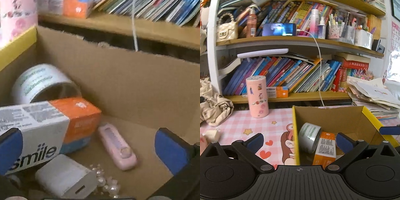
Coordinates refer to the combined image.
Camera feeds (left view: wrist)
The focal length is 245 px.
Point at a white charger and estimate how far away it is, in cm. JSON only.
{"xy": [68, 174], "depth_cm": 22.8}
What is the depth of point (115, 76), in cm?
31.1
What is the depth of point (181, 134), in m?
0.320
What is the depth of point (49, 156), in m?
0.253
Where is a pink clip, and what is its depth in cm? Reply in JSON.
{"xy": [118, 147], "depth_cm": 28.9}
